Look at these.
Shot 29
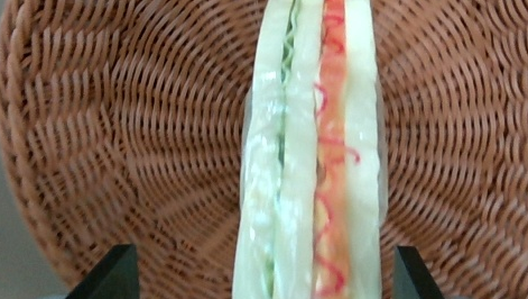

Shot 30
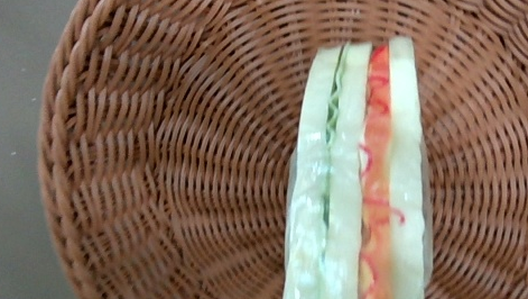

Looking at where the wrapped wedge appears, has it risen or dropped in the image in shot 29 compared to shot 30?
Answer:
risen
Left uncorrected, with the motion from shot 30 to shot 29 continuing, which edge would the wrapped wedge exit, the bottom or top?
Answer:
top
